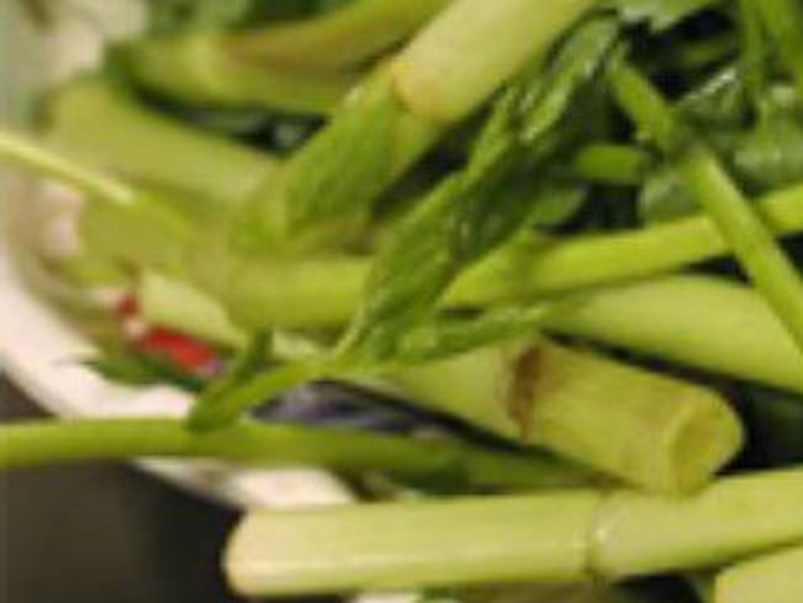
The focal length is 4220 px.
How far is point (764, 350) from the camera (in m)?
0.284
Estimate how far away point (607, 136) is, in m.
0.297
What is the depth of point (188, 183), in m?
0.321
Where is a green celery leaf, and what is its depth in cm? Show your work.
Position in the image: (476, 198)
Edges: (353, 360), (612, 18)
Apparent span = √((612 - 353)² + (360 - 18)²) = 429 px
True span ≈ 2.9 cm
Depth = focal length × true span / apparent span = 4220 × 2.9 / 429 = 28.5 cm
